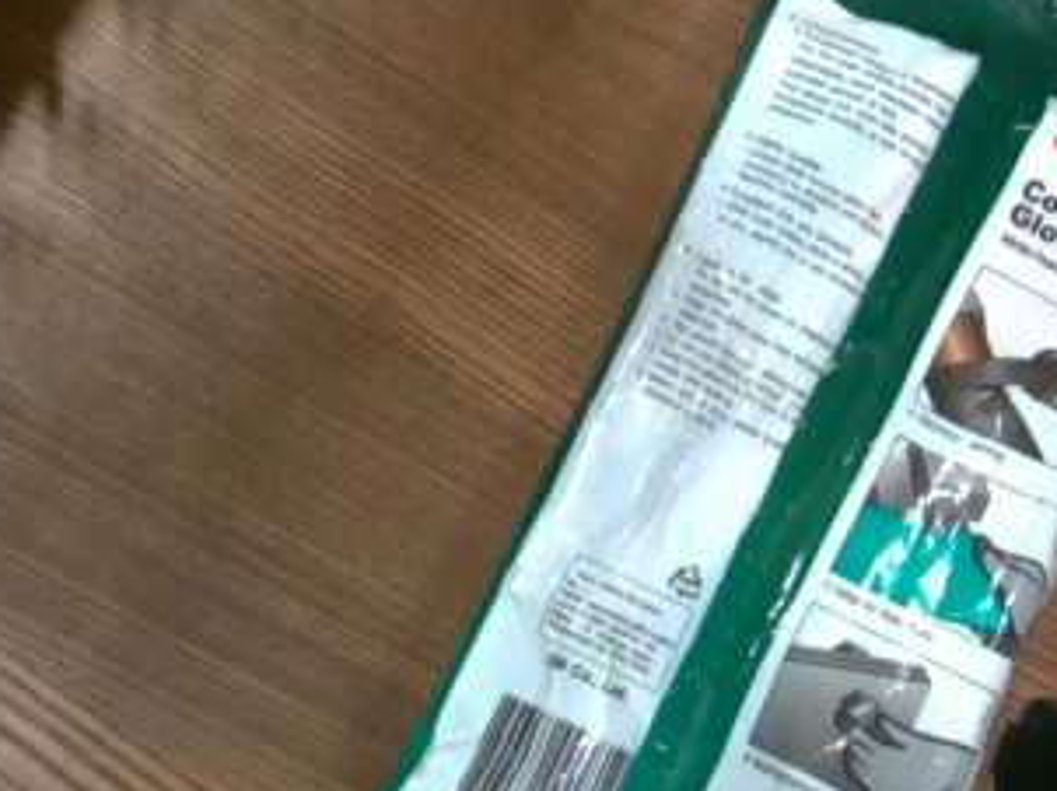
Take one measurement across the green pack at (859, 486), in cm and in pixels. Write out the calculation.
True size ≈ 12.2 cm
Endpoints: (602, 358), (1053, 583)
Size in pixels = √((1053 - 602)² + (583 - 358)²) = 504 px
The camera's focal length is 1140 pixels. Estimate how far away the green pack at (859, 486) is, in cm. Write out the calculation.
Distance = focal length × true size / size in pixels = 1140 × 12.2 / 504 = 27.6 cm
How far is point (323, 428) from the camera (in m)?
0.288
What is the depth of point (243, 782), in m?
0.283
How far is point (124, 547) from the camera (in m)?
0.285
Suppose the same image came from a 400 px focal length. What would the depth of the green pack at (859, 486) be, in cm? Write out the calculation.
Distance = focal length × true size / size in pixels = 400 × 12.2 / 504 = 9.7 cm
